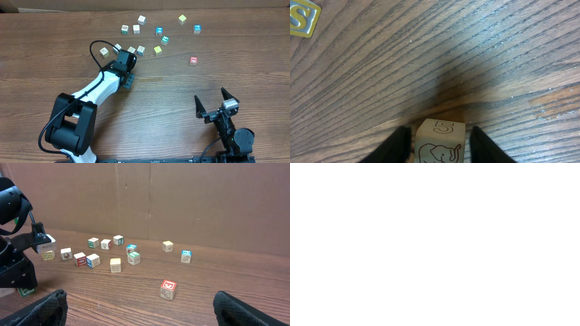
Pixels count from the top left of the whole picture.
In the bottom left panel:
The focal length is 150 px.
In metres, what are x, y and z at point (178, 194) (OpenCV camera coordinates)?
(0.129, -0.186, 0.548)

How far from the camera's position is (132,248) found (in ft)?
1.675

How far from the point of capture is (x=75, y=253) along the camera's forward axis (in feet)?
1.767

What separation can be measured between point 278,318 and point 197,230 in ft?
1.169

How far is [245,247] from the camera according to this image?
557 millimetres

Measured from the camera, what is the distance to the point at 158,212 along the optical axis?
0.599m

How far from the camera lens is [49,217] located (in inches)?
32.28

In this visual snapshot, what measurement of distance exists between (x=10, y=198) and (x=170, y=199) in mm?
464

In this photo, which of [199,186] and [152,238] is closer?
[199,186]

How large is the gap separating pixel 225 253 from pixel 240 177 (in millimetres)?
262

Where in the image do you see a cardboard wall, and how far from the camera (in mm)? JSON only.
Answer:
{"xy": [182, 200], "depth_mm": 553}

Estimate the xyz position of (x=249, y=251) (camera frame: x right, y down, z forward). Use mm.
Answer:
(407, 29, 558)

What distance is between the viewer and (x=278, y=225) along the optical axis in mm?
499

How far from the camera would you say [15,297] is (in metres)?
0.341

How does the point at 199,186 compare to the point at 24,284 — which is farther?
the point at 199,186

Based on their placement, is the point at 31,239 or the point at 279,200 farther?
the point at 279,200

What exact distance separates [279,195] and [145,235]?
48.1 centimetres

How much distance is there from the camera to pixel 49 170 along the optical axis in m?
0.691
